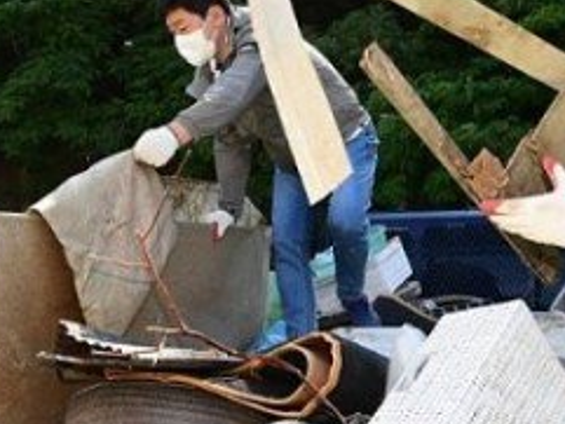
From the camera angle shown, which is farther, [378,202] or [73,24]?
[73,24]

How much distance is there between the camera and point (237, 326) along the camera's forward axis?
3222 millimetres

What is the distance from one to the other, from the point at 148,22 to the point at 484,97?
5329mm

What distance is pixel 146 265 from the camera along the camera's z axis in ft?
8.91

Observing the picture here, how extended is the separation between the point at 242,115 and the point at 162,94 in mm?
9339

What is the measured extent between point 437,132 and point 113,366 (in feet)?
2.82

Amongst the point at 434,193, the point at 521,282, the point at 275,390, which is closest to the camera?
the point at 275,390

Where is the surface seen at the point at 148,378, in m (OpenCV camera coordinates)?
(-0.28, 0.34, 2.25)

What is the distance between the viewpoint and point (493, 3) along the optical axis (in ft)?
31.9

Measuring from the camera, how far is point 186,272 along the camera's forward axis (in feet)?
9.80

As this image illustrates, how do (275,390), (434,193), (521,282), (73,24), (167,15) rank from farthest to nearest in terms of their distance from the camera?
(73,24) → (434,193) → (521,282) → (167,15) → (275,390)

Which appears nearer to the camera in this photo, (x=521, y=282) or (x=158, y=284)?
(x=158, y=284)

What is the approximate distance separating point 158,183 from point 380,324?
1138 millimetres

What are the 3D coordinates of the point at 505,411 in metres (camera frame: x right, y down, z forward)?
(0.34, 0.30, 1.64)

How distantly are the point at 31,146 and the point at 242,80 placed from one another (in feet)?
36.3

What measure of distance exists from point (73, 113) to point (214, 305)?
1062 centimetres

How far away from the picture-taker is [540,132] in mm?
2385

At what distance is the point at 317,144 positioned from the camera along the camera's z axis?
218 cm

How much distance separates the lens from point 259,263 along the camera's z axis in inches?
133

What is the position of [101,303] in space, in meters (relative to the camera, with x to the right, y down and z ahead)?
(-0.42, 0.21, 2.56)

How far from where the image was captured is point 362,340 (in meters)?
2.75

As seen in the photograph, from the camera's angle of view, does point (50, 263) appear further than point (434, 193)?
No

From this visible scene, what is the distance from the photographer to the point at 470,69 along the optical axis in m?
9.95
